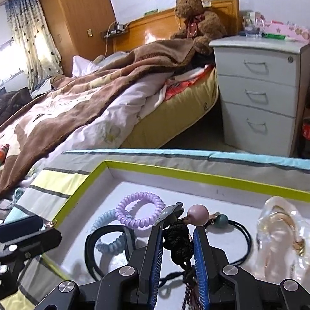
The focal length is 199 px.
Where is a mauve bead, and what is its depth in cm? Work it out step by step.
Pixel: (198, 215)
Opposite edges: (189, 208), (205, 224)
Span in pixels = √((205 − 189)² + (224 − 208)²) = 23 px
Real span ≈ 1.5 cm
Distance = focal length × real span ÷ span in pixels = 199 × 1.5 ÷ 23 = 13.0 cm
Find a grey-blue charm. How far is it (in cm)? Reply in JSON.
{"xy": [170, 213], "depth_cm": 12.3}
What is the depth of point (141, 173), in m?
0.241
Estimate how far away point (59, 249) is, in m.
0.198
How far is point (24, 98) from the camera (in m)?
1.679
